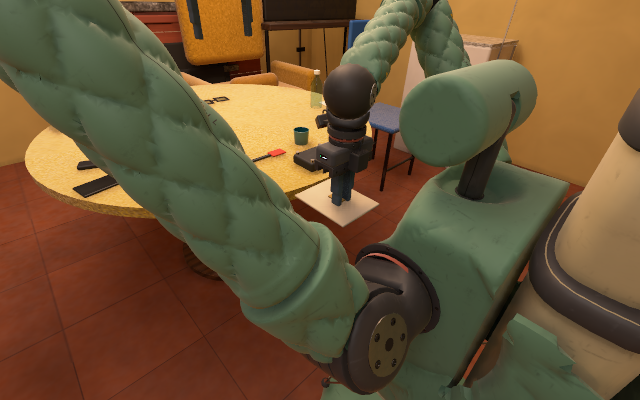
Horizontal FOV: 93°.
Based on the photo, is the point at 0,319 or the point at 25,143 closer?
the point at 0,319

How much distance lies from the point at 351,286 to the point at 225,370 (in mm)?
1070

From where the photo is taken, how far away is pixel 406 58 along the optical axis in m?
3.112

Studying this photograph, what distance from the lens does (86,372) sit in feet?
3.756

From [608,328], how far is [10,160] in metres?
3.509

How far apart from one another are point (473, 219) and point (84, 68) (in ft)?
1.355

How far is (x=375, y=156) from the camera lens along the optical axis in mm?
2780

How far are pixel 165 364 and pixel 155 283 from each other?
447 millimetres

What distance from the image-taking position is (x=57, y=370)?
45.18 inches

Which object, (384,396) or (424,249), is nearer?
(424,249)

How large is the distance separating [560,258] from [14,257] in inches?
90.08

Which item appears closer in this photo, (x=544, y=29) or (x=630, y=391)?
(x=630, y=391)

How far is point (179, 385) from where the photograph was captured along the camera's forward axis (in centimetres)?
111.8

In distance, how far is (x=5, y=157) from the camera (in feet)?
7.892

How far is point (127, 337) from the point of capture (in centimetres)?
126.5

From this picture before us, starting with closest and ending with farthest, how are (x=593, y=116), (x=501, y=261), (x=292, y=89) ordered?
1. (x=501, y=261)
2. (x=292, y=89)
3. (x=593, y=116)

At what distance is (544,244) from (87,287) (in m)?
1.812

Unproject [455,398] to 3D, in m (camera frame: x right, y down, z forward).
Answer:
(0.197, 0.288, 0.442)

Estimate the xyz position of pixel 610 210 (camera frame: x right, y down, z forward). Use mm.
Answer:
(259, 9, 272)

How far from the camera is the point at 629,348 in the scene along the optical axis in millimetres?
276

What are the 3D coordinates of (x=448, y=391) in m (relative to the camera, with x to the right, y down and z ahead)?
(0.194, 0.289, 0.460)

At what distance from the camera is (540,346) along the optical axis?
314 mm

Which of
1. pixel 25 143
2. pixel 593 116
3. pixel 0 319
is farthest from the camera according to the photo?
pixel 25 143
